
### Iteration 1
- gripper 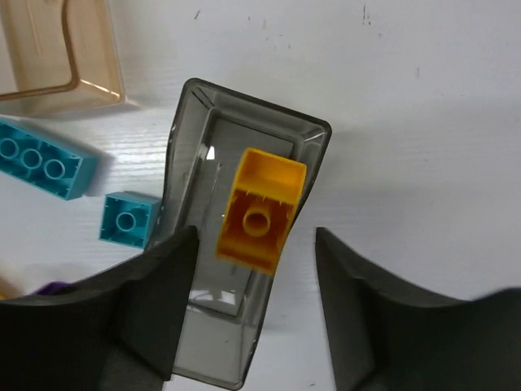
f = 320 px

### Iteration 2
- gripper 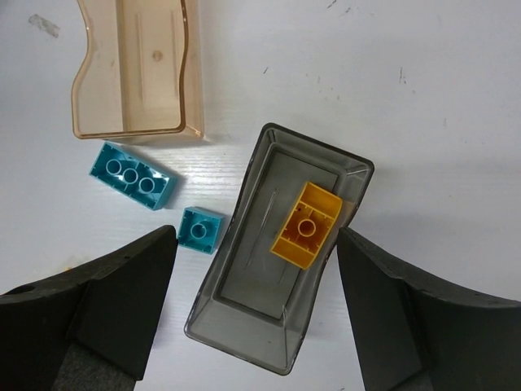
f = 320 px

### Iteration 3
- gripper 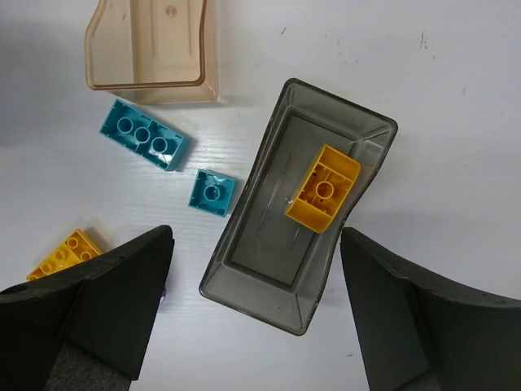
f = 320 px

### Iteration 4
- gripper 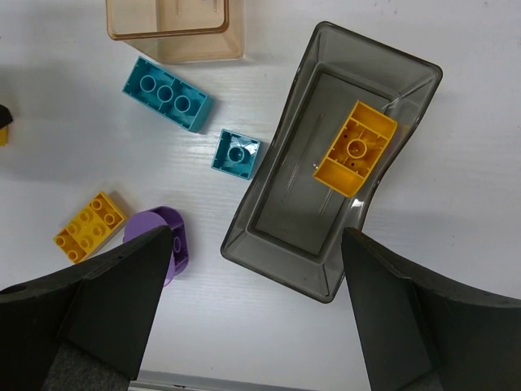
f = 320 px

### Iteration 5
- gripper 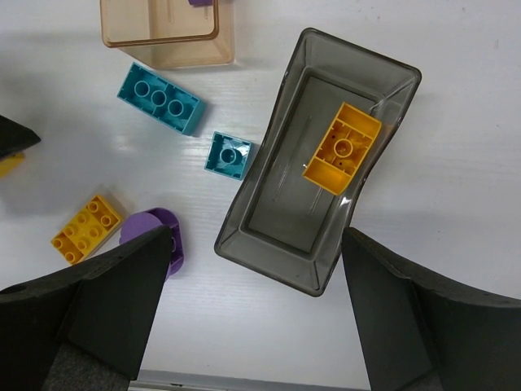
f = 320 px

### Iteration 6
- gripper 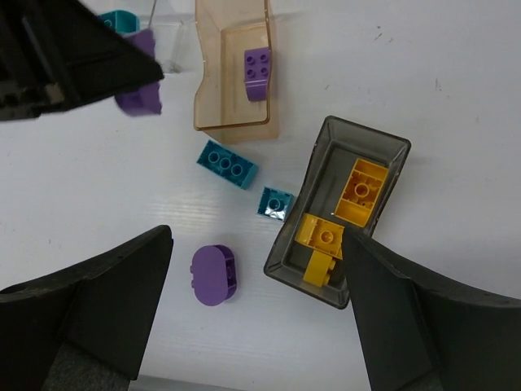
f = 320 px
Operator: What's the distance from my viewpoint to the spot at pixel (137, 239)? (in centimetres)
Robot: Approximately 12.4 centimetres.
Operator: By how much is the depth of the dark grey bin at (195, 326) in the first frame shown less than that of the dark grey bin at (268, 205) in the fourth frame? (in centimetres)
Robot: 4.1 centimetres.
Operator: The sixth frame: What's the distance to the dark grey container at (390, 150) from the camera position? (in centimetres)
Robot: Approximately 31.1 centimetres.
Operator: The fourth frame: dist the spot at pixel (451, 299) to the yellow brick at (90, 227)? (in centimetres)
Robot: Approximately 27.5 centimetres.
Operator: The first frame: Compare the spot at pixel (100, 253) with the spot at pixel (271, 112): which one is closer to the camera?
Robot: The spot at pixel (271, 112).
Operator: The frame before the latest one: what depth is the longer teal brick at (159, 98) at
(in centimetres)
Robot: Approximately 26.1 centimetres.
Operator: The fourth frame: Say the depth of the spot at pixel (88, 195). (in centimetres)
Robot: Approximately 28.4 centimetres.
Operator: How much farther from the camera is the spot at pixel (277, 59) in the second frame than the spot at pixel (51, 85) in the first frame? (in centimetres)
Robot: 5.6 centimetres.
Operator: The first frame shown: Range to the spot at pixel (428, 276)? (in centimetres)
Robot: Approximately 24.3 centimetres.
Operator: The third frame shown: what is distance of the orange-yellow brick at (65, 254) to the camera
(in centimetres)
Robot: Approximately 26.4 centimetres.
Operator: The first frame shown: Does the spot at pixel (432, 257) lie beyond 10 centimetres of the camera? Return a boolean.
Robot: True
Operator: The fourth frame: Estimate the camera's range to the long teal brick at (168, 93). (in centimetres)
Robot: Approximately 25.6 centimetres.
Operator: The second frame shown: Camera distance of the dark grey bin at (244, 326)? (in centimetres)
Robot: Approximately 25.9 centimetres.
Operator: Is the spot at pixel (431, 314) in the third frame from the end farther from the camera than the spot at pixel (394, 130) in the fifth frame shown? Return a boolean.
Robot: False
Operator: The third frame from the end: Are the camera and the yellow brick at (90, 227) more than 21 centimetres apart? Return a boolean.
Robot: True
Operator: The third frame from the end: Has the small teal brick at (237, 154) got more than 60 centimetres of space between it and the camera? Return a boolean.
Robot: False
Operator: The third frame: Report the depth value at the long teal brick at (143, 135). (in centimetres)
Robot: Approximately 26.2 centimetres.
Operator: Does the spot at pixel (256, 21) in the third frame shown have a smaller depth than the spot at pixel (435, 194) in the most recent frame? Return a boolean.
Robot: True
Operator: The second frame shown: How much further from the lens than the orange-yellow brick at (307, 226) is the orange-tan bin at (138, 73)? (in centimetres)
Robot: Approximately 4.0 centimetres.
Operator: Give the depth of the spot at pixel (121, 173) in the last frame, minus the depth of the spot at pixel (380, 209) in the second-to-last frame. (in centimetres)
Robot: 14.5 centimetres.
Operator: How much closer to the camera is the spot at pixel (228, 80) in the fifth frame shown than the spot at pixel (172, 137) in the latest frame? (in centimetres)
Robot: 13.3 centimetres.
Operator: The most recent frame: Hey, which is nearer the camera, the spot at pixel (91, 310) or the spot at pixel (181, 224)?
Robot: The spot at pixel (91, 310).
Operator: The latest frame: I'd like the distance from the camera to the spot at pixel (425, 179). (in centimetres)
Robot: Approximately 33.0 centimetres.
